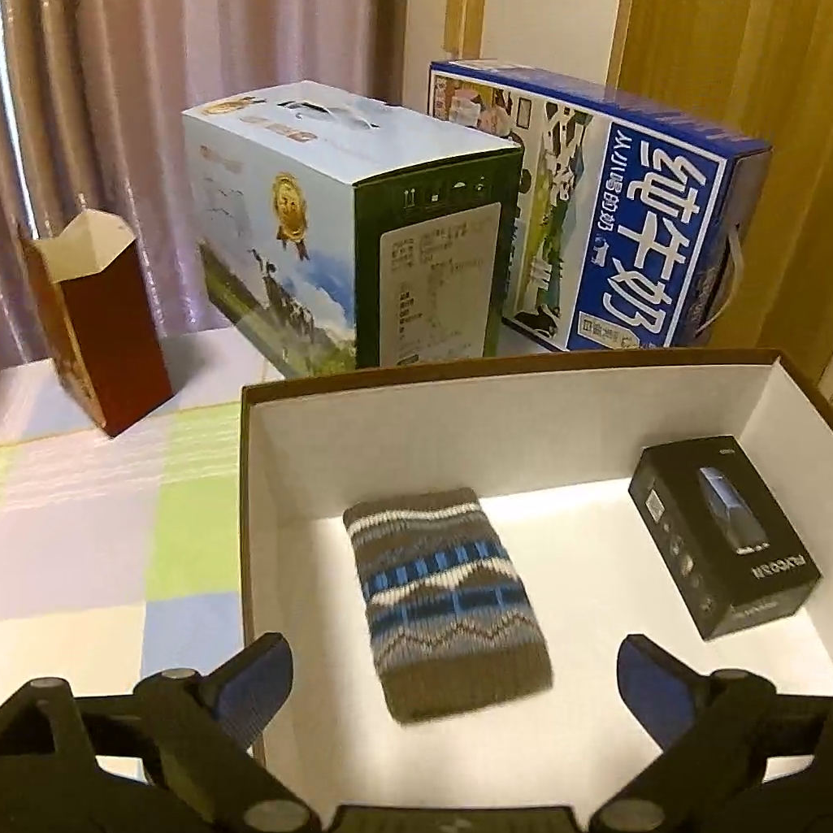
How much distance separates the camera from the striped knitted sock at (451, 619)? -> about 31.7 centimetres
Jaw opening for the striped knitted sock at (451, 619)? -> about 8.7 centimetres
